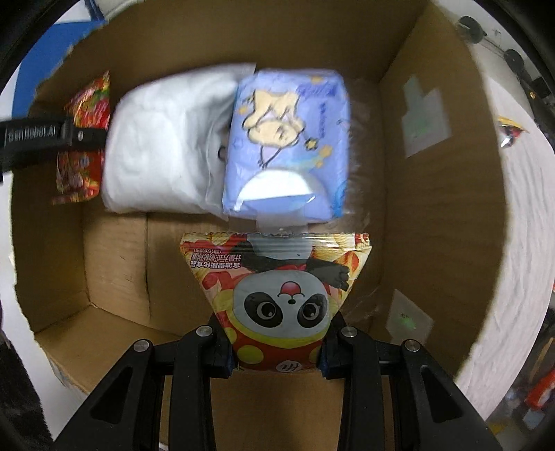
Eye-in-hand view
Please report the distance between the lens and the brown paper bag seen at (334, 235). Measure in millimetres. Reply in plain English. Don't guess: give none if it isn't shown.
none
Could you figure out which of point (244, 153) and the panda snack bag seen at (278, 295) is farther away? Reply in plain English. Don't guess: give none if it isn't shown.
Ranking point (244, 153) and the panda snack bag seen at (278, 295) by depth, the farther comes out as point (244, 153).
Is point (442, 221) farther from the camera than point (347, 106)?
no
distance camera point (254, 367)
Measure in millimetres. Reply in plain English.
The distance between the camera and point (254, 367) comes out to 68 millimetres.
At which pixel can you see a blue tissue pack, and how far away, in millimetres? Don't guess: give none if it isn't shown.
(288, 146), 109 millimetres
